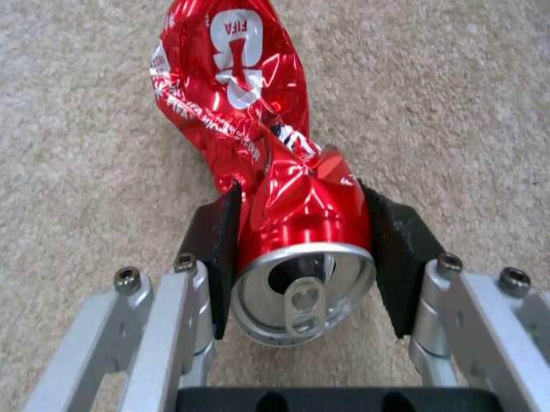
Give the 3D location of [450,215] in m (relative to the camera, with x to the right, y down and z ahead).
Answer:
(0.101, 0.004, 0.161)

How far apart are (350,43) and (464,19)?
0.314 ft

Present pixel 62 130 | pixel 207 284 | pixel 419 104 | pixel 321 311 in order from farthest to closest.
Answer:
1. pixel 419 104
2. pixel 62 130
3. pixel 321 311
4. pixel 207 284

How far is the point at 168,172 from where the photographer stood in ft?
0.502

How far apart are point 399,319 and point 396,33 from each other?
169 mm

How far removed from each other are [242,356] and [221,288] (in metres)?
0.058

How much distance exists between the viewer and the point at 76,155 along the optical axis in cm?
15.1

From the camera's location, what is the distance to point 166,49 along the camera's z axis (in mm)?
116

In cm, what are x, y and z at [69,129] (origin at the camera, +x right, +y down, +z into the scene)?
(-11.5, -3.2, 15.5)

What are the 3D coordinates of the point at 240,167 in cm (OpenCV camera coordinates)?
(-1.5, -1.2, 11.9)

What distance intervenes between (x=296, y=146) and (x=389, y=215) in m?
0.043

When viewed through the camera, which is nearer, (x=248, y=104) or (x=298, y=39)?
(x=248, y=104)

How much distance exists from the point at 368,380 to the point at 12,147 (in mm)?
204

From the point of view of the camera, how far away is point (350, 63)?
0.188 m

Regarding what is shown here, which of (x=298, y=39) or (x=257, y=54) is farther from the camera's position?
(x=298, y=39)

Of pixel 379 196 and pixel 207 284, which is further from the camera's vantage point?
pixel 379 196

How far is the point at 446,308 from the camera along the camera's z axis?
7.6cm

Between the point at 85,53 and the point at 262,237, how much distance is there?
157 millimetres

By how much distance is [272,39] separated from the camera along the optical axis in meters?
0.123

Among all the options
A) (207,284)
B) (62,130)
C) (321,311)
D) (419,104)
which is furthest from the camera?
(419,104)

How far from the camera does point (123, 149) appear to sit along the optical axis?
0.155m

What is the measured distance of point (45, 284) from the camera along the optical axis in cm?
13.1

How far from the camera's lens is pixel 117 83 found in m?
0.166
